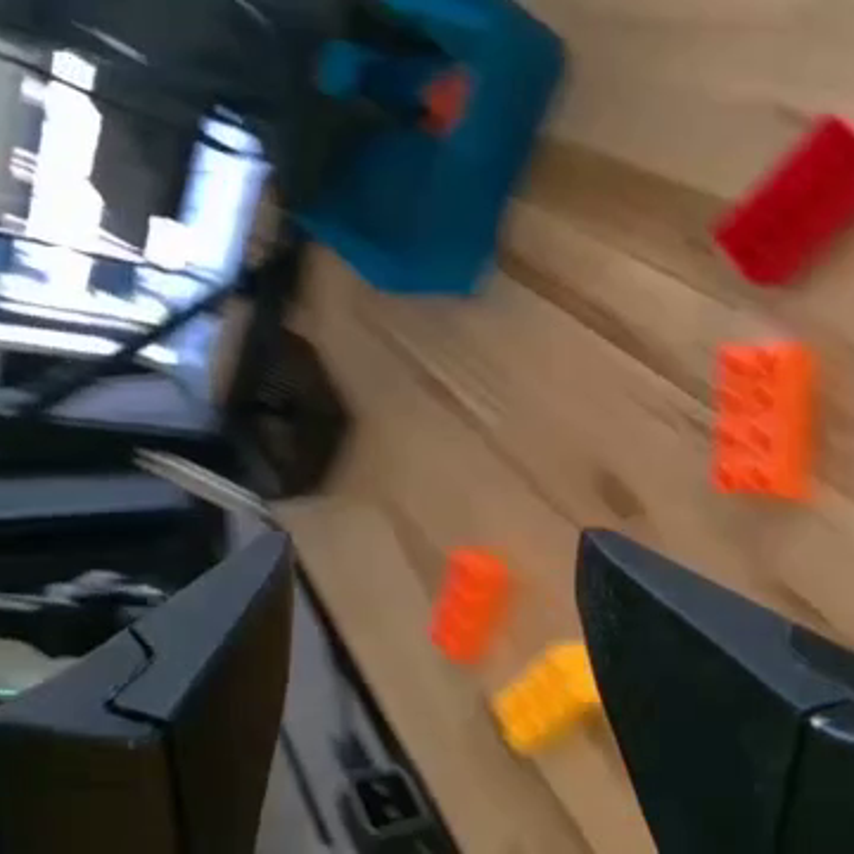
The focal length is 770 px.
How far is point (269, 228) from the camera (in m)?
0.77
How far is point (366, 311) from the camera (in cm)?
63.9
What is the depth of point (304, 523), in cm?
69.5
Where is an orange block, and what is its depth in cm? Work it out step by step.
Position in the image: (765, 387)
Opposite edges: (763, 345), (763, 494)
Span in the image = 494 − 345 = 149 px
Actual span ≈ 6.1 cm
Depth = focal length × actual span ÷ span in the image = 770 × 6.1 ÷ 149 = 31.5 cm
